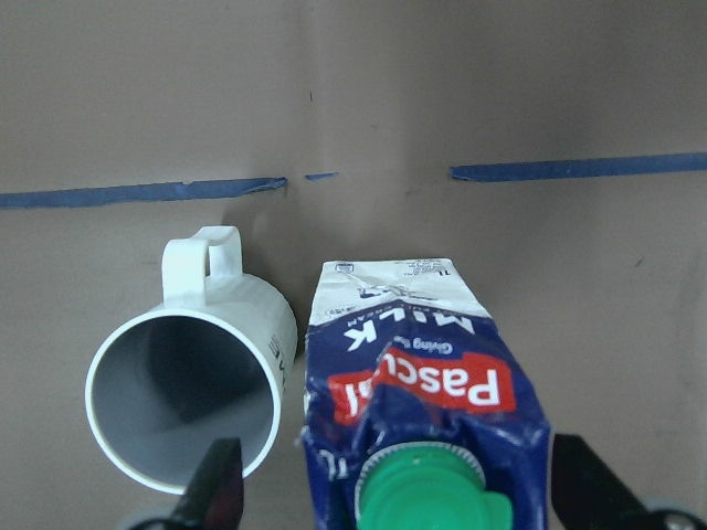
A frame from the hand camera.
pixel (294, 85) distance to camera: 27.9 centimeters.
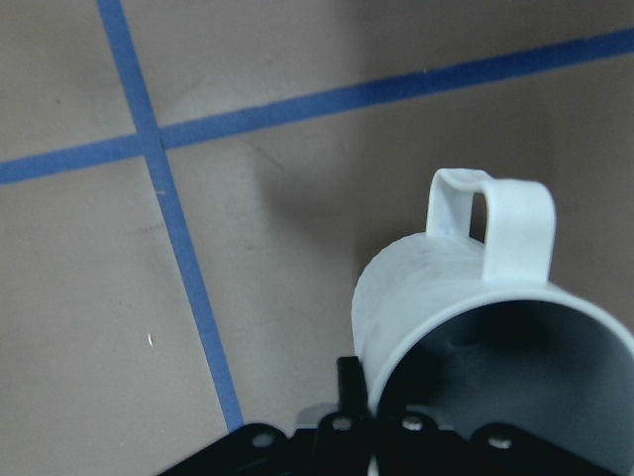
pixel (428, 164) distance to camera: 21.2 centimeters.
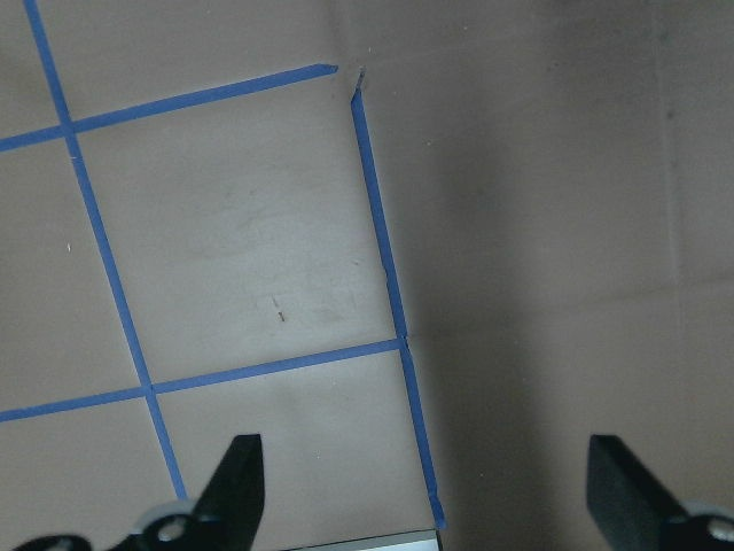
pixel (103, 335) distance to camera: 47.5 centimeters.
